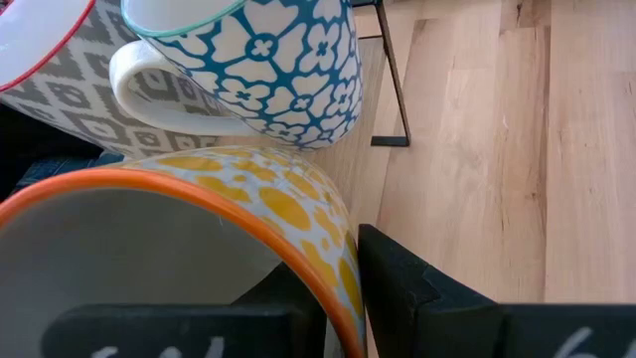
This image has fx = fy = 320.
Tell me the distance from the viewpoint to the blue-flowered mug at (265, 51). The camera is 11.4 centimeters from the blue-flowered mug.
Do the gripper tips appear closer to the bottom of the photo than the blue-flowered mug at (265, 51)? Yes.
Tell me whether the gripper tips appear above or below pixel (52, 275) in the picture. In the picture, the gripper tips are above pixel (52, 275).
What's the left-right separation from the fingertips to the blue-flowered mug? Should be 2.8 centimeters to the left.
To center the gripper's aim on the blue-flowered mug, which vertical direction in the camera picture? Up.
